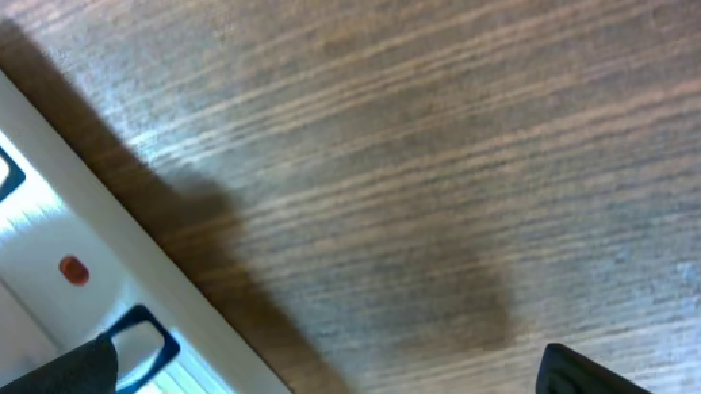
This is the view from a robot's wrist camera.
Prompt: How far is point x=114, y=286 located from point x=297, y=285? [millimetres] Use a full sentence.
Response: The distance separating point x=114, y=286 and point x=297, y=285 is roughly 44 mm.

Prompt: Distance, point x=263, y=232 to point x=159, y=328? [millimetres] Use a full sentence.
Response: Going straight from point x=263, y=232 to point x=159, y=328 covers 33 mm.

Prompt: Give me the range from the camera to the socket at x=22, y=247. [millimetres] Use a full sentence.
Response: The camera is separated from the socket at x=22, y=247 by 97 mm.

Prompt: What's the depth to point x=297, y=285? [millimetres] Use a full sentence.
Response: The distance between the lens and point x=297, y=285 is 113 mm.

